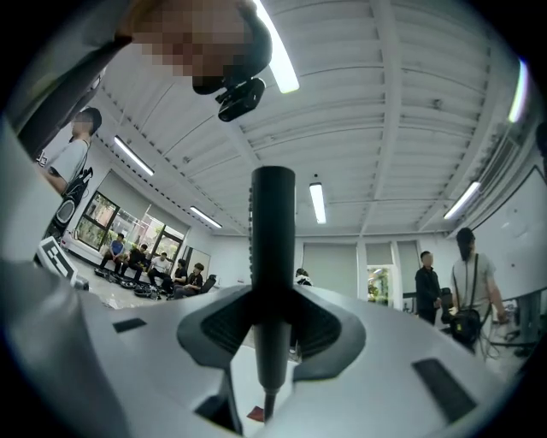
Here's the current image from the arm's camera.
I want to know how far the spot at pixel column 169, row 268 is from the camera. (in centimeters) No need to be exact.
Somewhere near 357 cm.
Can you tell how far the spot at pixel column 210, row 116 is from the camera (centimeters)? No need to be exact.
Around 137 cm.
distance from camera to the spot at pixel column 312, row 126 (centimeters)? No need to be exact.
It's roughly 138 cm from the lens.
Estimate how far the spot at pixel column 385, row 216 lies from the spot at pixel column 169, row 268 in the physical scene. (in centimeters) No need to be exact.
My estimate is 666 cm.
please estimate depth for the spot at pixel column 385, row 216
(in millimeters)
About 2581 mm.
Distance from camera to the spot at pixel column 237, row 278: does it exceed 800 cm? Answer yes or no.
no
